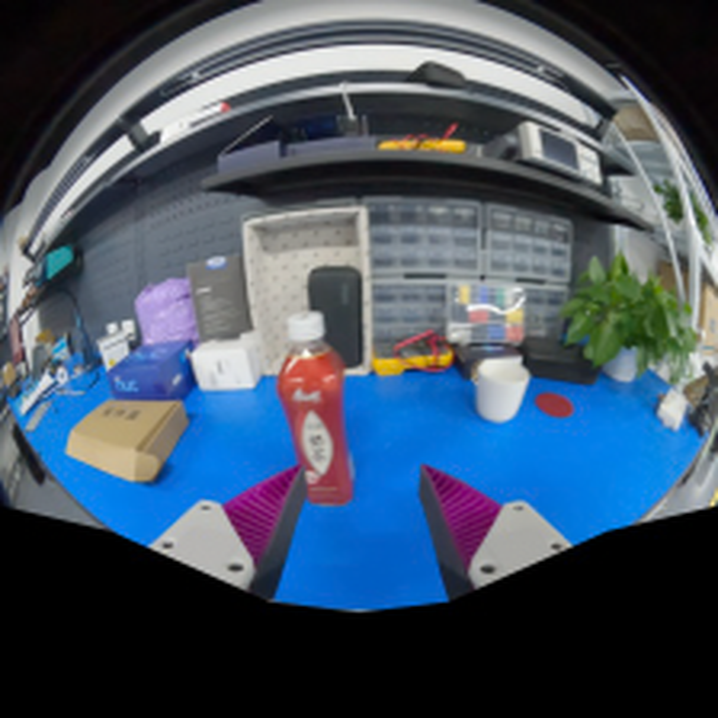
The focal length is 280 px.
<question>What distance is the low white tub seen at (225, 363) from the camera at?</question>
<answer>0.556 m</answer>
<question>The blue packet seen at (149, 373) and the pale label seen at (315, 421): which of them is farther from the lens?</question>
<answer>The blue packet</answer>
<question>From this vantage point, how far off is the lilac plastic container seen at (165, 312)?</question>
<answer>0.583 m</answer>
<question>Relative to the camera, is the flat brown cardboard box seen at (129, 437) farther off than the dark shelf seen at (386, 152)?</question>
<answer>No</answer>
<question>From the camera's point of view, which is nearer: the point at (315, 187) or the small white cup seen at (501, 389)?</question>
<answer>The small white cup seen at (501, 389)</answer>
<question>depth from camera for the point at (443, 309)</question>
<answer>0.644 m</answer>
